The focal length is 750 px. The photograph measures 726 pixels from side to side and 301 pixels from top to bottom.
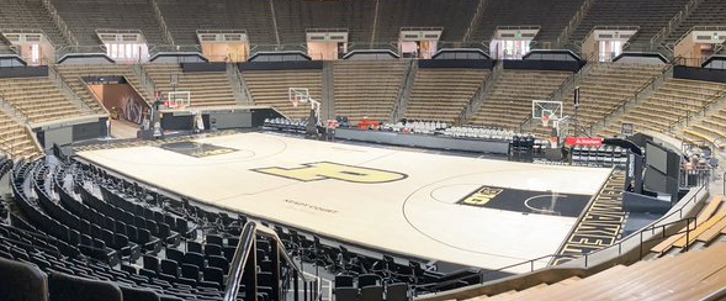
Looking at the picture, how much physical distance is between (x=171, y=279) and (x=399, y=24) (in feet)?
120

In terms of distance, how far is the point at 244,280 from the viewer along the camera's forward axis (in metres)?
5.21

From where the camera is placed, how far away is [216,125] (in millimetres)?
39429

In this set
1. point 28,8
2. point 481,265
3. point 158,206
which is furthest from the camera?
point 28,8

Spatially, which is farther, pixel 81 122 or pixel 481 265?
pixel 81 122

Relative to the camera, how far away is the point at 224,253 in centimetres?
1147

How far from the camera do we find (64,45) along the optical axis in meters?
40.9

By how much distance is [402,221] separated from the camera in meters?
18.7

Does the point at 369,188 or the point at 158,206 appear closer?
the point at 158,206

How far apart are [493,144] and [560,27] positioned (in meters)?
12.4

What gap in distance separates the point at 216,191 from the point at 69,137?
47.5 ft

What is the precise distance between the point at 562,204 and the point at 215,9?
31120mm

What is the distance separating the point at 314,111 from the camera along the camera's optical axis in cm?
3708

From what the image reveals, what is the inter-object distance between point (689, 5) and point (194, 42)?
27.2 metres

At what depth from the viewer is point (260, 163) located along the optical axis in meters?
28.2

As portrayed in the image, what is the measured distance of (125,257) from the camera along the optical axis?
11.5 meters

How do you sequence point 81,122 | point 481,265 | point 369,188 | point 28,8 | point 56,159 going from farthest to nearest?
point 28,8
point 81,122
point 56,159
point 369,188
point 481,265

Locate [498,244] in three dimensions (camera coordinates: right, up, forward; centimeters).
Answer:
(303, -210, 1634)

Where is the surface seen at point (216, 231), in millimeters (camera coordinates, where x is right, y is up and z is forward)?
(-2911, -1633, 15239)

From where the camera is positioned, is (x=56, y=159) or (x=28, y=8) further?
(x=28, y=8)

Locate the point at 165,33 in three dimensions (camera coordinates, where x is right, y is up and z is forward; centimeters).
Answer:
(-1106, 656, 4379)

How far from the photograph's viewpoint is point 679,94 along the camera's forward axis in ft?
98.6

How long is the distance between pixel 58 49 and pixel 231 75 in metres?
8.73
